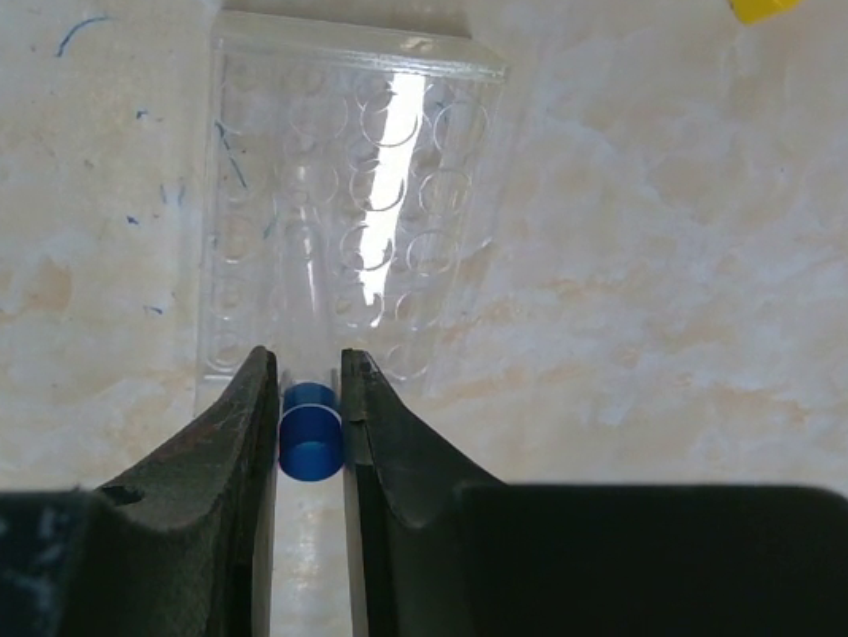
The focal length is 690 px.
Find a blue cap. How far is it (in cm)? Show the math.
Pixel: (308, 421)
Edge pixels: (311, 383), (311, 480)
Size in the image = 480 - 383 = 97 px
Real size ≈ 1.9 cm
Distance = focal length * real size / size in the image = 690 * 1.9 / 97 = 13.5 cm
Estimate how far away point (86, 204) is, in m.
0.215
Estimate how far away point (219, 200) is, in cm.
21.9
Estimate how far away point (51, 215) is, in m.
0.216
